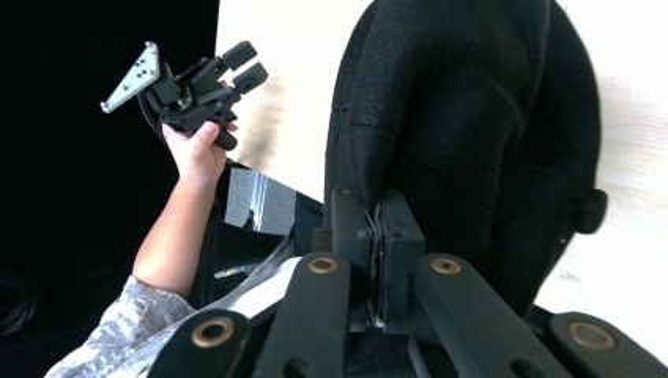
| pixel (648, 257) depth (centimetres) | 23 |
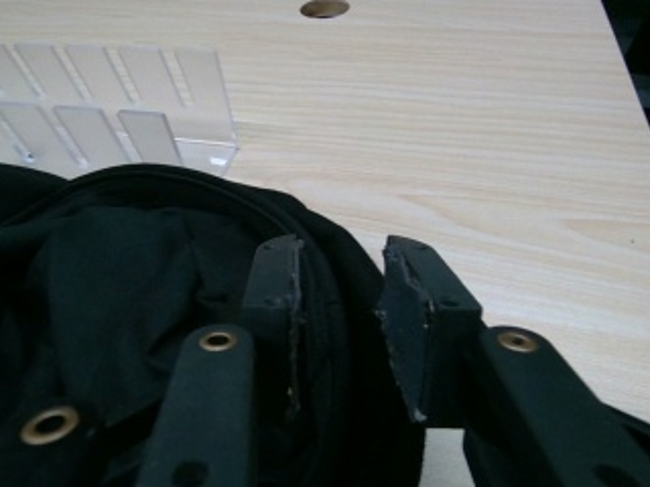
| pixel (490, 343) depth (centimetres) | 7 |
